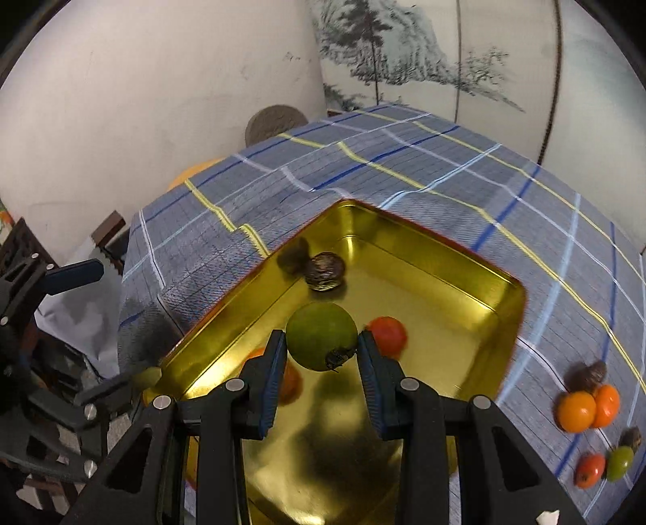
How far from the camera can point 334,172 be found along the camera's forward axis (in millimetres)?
336

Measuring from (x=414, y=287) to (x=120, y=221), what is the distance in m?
0.987

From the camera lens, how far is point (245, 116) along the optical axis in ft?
4.293

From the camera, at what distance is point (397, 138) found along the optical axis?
39.1 cm

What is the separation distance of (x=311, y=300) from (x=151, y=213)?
0.356m

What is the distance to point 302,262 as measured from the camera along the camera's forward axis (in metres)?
0.217

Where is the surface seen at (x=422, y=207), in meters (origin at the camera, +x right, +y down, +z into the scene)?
(0.113, -0.074, 0.253)

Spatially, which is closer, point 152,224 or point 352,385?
point 352,385

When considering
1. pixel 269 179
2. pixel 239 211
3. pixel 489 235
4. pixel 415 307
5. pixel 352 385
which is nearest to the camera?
pixel 352 385

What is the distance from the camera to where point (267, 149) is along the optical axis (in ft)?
1.411

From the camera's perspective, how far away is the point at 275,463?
0.133 meters

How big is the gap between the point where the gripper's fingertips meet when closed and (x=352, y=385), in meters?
0.059

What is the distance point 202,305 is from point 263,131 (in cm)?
152.9

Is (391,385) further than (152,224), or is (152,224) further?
(152,224)

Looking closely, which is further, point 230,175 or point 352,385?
point 230,175

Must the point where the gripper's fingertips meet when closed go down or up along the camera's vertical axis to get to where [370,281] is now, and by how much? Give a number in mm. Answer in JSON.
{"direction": "up", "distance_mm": 30}

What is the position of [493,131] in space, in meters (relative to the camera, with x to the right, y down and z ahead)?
(0.659, -0.545, 0.656)

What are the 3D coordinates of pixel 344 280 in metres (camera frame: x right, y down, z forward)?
(0.020, 0.006, 0.218)

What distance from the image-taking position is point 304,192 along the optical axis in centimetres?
28.9

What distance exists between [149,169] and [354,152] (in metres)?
1.423

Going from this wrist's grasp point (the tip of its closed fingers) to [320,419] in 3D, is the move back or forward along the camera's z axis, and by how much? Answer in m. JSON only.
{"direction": "forward", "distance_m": 0.022}

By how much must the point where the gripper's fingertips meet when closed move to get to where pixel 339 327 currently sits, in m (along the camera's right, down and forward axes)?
(0.008, -0.012, -0.016)

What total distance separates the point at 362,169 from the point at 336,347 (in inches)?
11.61

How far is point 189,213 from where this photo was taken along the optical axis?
1.090 feet

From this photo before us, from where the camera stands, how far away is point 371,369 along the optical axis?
3.57 inches

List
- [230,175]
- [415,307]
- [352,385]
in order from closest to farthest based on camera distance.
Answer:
[352,385]
[415,307]
[230,175]

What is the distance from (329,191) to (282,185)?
85mm
